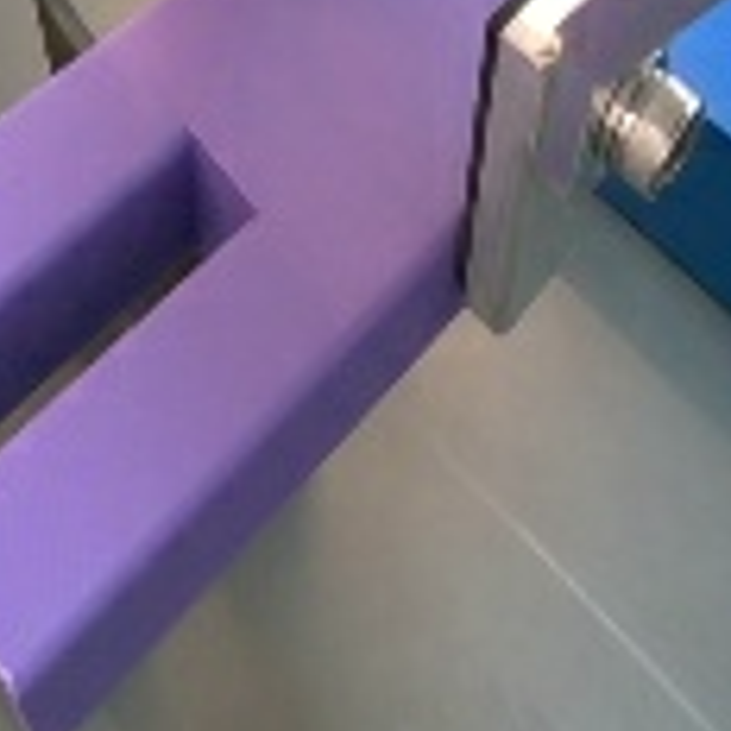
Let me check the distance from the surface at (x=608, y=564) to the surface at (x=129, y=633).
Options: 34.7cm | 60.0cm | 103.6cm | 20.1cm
20.1cm
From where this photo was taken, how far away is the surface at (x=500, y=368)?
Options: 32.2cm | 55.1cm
32.2cm
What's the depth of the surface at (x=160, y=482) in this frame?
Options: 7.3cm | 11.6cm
11.6cm
